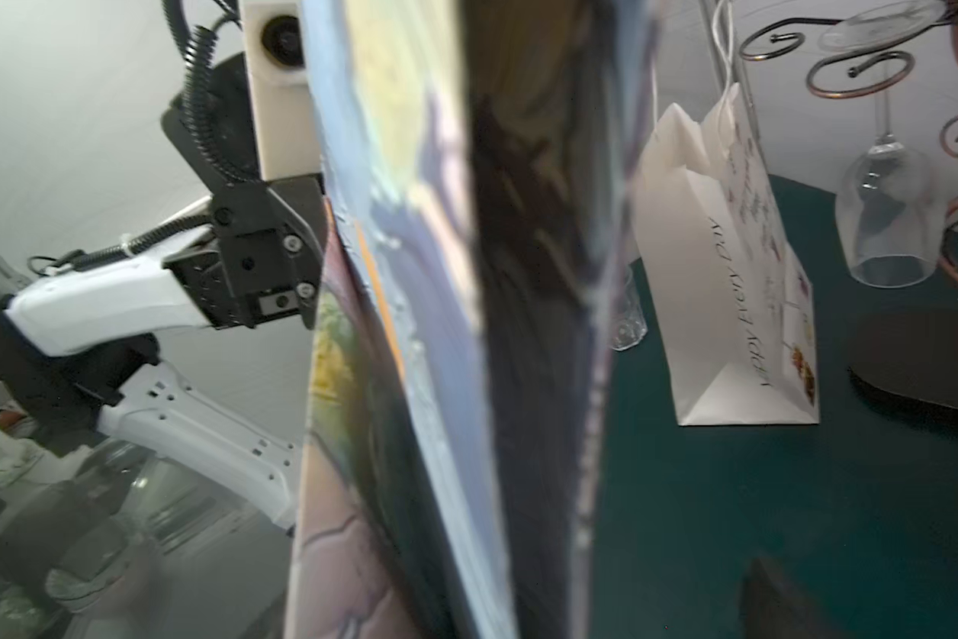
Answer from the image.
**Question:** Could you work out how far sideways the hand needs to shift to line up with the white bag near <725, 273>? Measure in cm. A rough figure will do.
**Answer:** right 18

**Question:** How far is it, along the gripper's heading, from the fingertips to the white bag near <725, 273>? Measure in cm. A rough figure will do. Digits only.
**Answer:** 38

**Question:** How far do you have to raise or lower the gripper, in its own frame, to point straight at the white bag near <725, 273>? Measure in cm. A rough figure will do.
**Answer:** down 11

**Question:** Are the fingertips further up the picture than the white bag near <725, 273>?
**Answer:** no

